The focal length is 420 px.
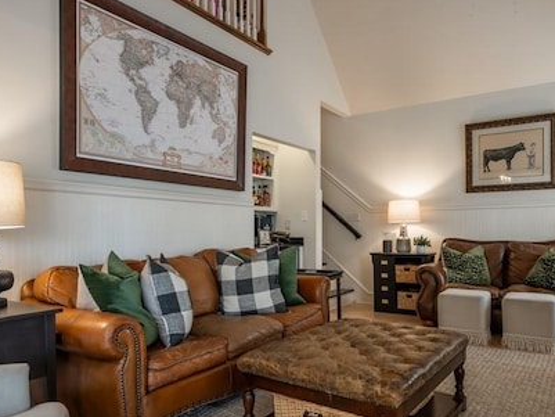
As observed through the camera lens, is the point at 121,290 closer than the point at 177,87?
Yes

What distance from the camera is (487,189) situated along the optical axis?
4.86 metres

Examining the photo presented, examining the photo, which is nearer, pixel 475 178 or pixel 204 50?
pixel 204 50

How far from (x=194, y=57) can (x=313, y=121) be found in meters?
1.90

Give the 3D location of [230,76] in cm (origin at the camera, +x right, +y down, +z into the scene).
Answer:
(-41, -116, 384)

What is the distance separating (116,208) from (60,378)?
3.95 ft

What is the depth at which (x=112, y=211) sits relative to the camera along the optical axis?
296 cm

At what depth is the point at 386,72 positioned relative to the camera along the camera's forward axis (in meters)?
5.28

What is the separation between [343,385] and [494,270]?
135 inches

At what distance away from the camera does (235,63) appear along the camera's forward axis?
153 inches

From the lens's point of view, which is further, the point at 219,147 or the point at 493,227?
the point at 493,227

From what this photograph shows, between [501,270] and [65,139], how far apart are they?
417cm

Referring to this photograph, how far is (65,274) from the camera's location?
2350 mm

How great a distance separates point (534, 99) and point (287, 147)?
2.90 m

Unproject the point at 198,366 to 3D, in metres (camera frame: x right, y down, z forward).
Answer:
(-0.40, 0.82, 2.18)

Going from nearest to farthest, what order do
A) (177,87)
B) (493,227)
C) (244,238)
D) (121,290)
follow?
(121,290)
(177,87)
(244,238)
(493,227)

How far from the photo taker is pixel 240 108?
394 cm

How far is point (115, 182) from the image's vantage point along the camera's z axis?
9.81 feet

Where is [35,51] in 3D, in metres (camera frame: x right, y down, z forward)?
(-1.39, -0.90, 2.58)

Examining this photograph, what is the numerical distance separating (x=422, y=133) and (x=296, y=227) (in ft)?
6.65

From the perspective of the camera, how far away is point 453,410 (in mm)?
2074

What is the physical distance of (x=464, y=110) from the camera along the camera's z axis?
5.09 m

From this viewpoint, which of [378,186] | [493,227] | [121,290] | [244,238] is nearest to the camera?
[121,290]
